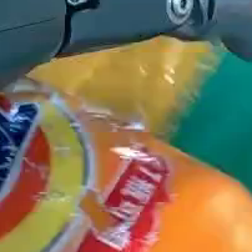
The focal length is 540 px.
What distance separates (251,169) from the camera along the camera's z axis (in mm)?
190

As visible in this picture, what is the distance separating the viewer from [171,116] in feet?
0.663

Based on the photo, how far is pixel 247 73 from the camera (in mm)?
214

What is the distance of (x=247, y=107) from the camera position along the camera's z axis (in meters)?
0.205
